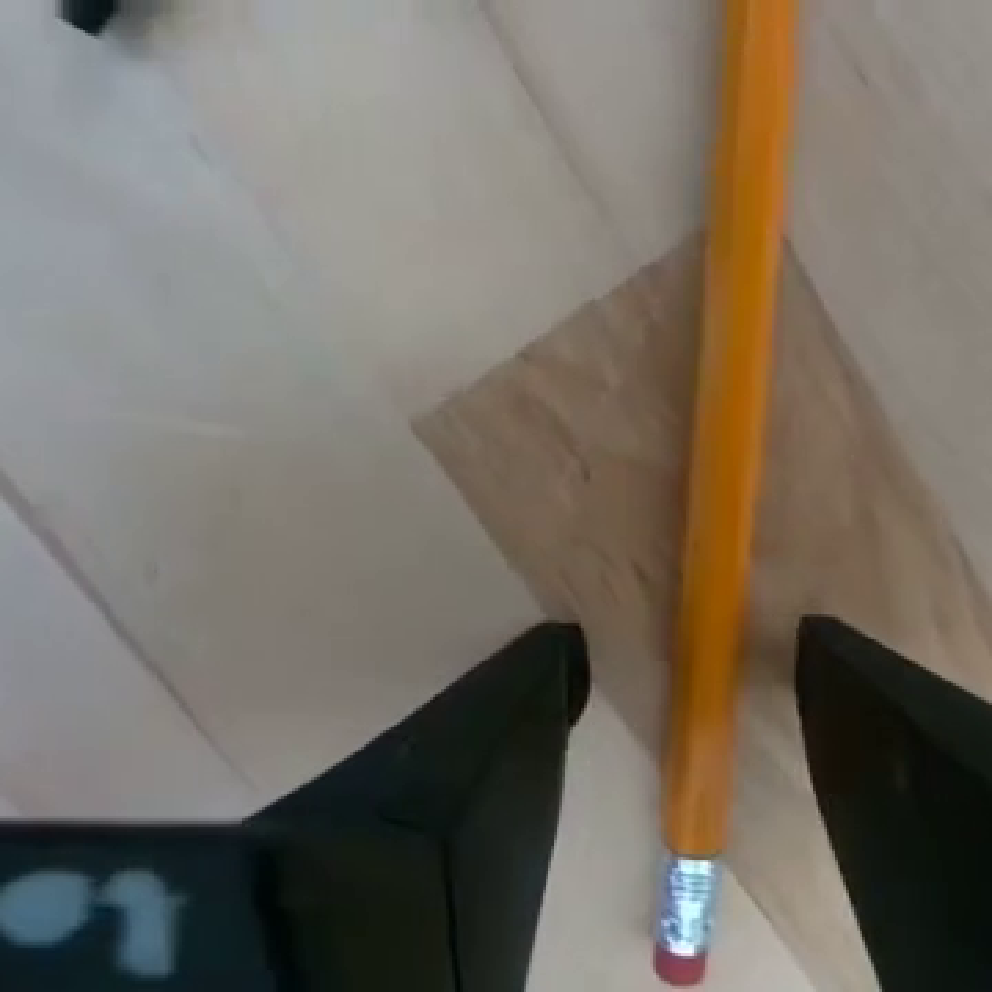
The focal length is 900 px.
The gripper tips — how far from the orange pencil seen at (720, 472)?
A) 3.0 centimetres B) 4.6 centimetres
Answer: A
